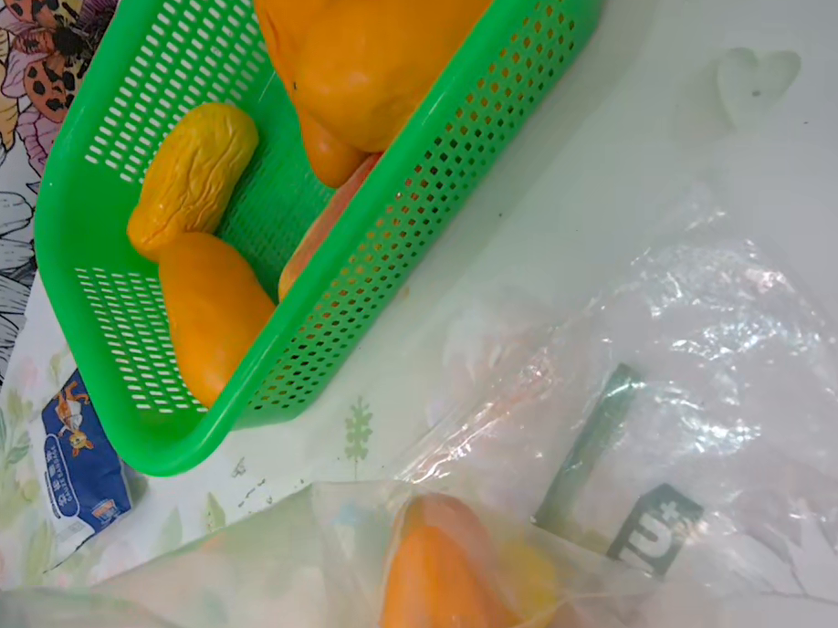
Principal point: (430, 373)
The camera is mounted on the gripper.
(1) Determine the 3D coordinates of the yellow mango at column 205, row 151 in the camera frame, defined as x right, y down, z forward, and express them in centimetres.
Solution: (-14.7, -15.5, 41.4)
